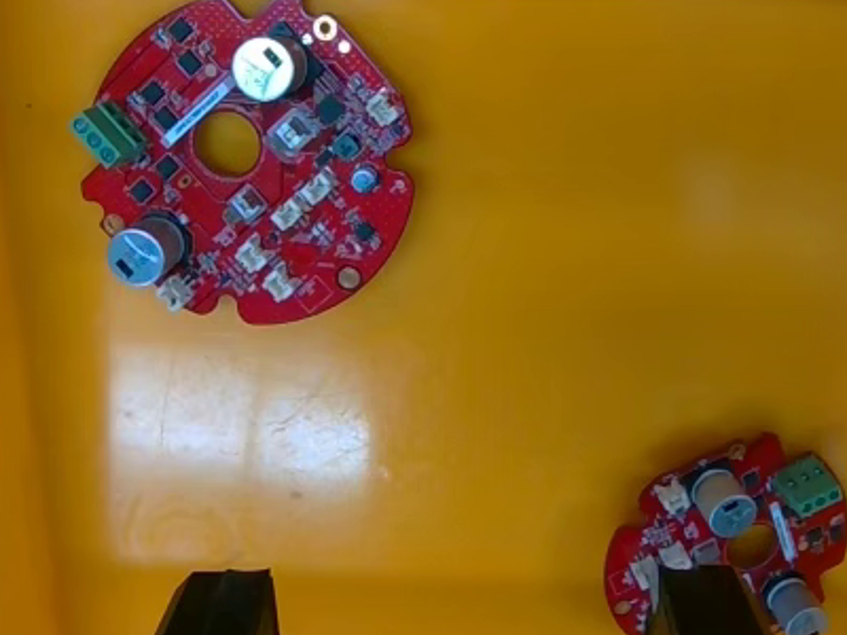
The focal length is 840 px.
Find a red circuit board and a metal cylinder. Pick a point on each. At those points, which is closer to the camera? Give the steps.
Red circuit board: at (335, 248), depth ≈ 23.3 cm
Metal cylinder: at (721, 498), depth ≈ 26.1 cm
Depths: 23.3 < 26.1
Answer: red circuit board
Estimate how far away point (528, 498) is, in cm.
28.6
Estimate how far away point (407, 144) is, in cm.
23.8
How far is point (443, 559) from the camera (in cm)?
29.5
